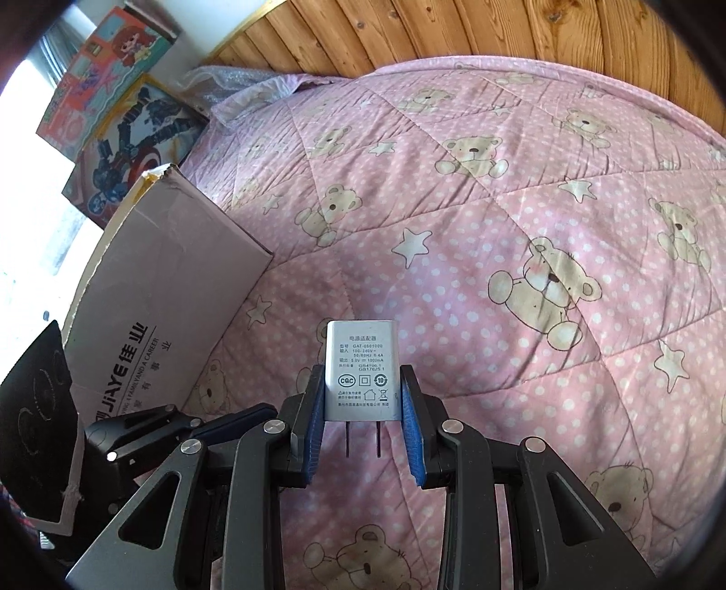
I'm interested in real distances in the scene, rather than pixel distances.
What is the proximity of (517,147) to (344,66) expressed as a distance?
0.409 meters

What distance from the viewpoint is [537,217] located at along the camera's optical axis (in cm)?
14.4

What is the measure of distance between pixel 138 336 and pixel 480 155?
293 millimetres

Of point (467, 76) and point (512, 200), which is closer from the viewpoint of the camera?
point (512, 200)

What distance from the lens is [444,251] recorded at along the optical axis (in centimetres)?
16.2

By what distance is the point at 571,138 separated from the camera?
0.154 metres

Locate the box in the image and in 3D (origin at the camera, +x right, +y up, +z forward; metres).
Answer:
(173, 282), at (-0.132, 0.013, 0.166)

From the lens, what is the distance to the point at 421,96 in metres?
0.263

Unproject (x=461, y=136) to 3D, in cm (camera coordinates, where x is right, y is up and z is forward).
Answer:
(8.9, 14.4, 20.4)

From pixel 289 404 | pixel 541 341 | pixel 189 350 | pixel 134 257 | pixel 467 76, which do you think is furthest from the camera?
pixel 467 76

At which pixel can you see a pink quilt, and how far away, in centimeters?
[499,227], 15.3 centimeters

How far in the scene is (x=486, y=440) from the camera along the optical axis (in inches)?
2.93

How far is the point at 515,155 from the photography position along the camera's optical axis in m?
0.170

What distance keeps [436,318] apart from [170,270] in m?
0.176

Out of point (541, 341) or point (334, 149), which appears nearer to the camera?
point (541, 341)

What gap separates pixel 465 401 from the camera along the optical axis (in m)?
0.122

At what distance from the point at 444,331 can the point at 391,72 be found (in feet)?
1.403

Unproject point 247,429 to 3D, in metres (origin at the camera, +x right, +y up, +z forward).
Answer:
(-0.063, -0.073, 0.137)

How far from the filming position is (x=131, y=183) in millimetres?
547

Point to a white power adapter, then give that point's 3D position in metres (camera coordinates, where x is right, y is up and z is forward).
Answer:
(361, 363), at (0.001, -0.025, 0.109)
